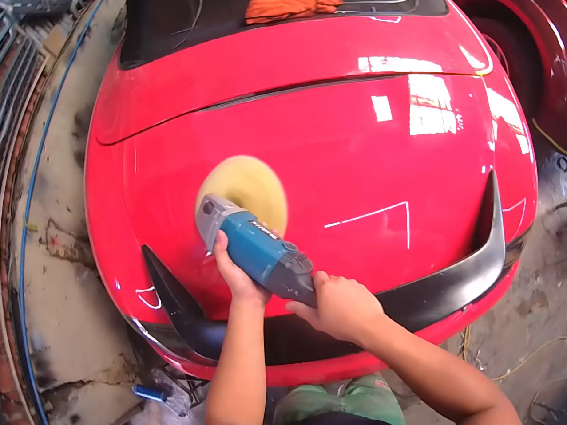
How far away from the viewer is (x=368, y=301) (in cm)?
36.8

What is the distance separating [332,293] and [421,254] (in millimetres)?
417

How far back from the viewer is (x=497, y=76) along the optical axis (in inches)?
25.26

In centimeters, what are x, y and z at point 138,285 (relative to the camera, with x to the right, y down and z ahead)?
(-48.6, 22.1, 78.5)

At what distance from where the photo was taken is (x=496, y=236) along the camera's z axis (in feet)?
1.711

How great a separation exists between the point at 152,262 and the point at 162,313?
0.237m

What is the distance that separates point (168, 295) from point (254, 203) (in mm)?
312

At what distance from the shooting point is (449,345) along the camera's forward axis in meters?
1.129

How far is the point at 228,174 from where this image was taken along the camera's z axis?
22.63 inches

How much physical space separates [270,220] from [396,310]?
0.322 metres

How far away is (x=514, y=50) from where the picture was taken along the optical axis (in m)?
0.825

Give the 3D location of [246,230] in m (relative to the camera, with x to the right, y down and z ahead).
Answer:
(-0.061, 0.029, 0.454)

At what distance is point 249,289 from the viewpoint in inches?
17.49

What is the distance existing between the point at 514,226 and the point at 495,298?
0.269m

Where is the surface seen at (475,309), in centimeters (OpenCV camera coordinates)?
(62.6, 32.0, 70.2)

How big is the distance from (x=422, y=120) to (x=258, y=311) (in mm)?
1458

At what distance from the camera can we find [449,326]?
2.329ft

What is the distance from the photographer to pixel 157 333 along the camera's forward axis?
2.494ft
